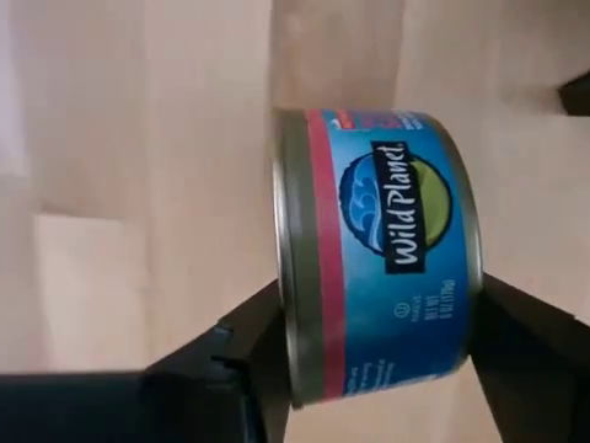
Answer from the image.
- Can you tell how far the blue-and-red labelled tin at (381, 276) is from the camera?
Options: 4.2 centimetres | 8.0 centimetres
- 8.0 centimetres
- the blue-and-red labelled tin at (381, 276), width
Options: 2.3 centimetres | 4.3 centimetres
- 4.3 centimetres
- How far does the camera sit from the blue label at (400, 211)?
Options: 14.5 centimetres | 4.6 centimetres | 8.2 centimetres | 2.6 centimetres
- 8.2 centimetres
